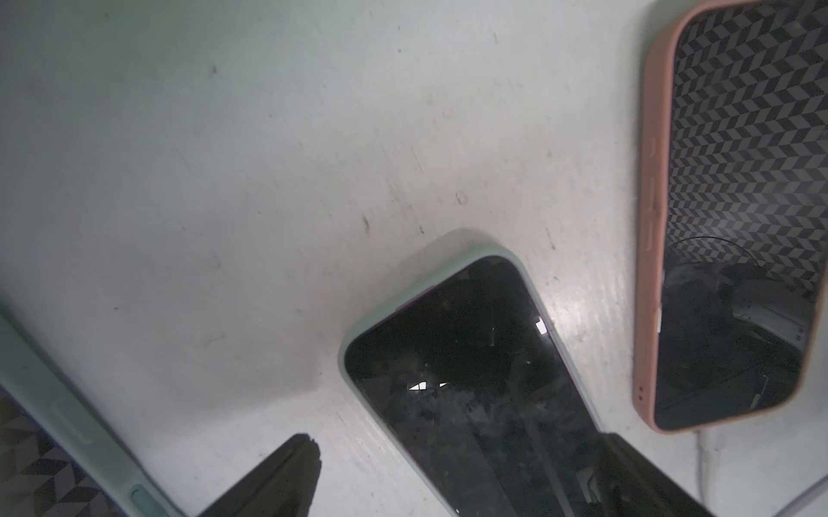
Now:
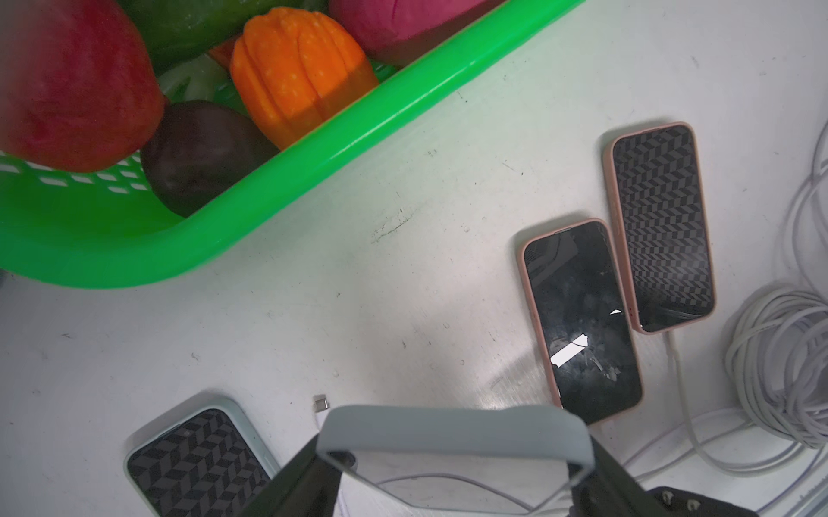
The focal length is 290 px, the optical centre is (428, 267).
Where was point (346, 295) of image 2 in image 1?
[260, 117]
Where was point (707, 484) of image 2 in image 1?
out of view
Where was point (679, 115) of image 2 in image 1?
out of view
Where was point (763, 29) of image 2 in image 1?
out of view
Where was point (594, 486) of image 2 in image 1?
on the gripper
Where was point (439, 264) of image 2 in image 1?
[489, 79]
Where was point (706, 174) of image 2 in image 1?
out of view
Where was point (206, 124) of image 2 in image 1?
out of view
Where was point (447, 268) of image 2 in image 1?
[505, 94]
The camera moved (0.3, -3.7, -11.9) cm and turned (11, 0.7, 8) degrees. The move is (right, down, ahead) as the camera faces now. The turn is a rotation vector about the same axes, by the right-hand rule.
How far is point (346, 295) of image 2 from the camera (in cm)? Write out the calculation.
Match in image 1: (260, 117)
Lens distortion: small
Without the rotation = (260, 117) rotated by (-11, -0.7, -8) degrees = (252, 204)
Parallax in x = 252 - 346 = -94 px
Pixels from centre = 252 - 428 = -176 px
Depth = (focal length * move right - pixels from centre * move ahead) / parallax = (290 * 0.3 - (-176) * (-11.9)) / (-94) = (87 - 2094.4) / (-94) = -2007.4 / (-94) = 21.4 cm
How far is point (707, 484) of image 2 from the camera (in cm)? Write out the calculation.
Match in image 1: out of view, so can't triangulate
Depth by eye: about 25.6 cm
